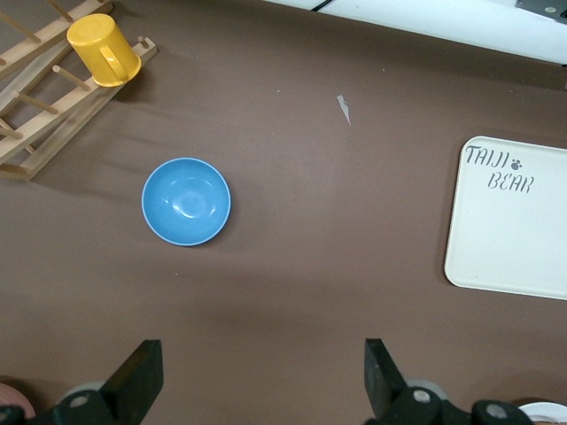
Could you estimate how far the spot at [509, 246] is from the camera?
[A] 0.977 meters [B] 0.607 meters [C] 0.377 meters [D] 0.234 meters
B
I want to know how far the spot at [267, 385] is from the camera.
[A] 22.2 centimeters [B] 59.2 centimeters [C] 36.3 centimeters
B
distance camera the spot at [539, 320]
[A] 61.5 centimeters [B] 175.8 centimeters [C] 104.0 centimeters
A
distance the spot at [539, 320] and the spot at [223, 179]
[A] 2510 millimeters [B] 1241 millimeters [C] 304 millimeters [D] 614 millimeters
D
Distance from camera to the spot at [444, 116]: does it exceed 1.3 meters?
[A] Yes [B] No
B
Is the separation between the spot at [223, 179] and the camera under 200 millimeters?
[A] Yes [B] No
B
